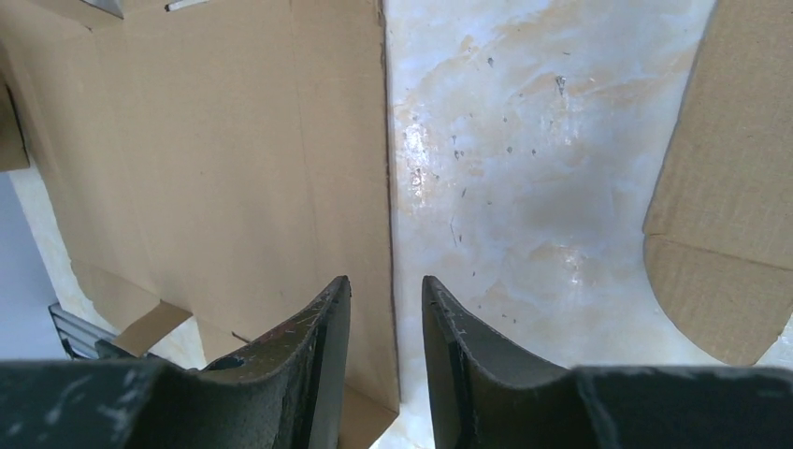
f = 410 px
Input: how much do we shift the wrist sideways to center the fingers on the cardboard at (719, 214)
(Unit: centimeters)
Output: Close to 11.4cm right.
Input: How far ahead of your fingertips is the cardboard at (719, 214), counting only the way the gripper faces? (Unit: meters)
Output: Roughly 0.010m ahead of the tips.
